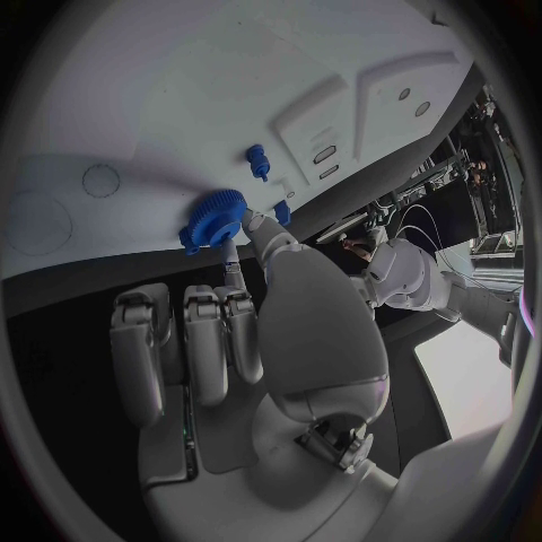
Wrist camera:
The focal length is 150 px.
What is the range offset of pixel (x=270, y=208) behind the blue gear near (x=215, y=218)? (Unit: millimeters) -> about 71 millimetres
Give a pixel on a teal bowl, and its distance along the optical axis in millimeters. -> There isn't a teal bowl in this view.
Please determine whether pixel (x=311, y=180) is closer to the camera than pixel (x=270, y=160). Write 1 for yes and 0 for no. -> 0
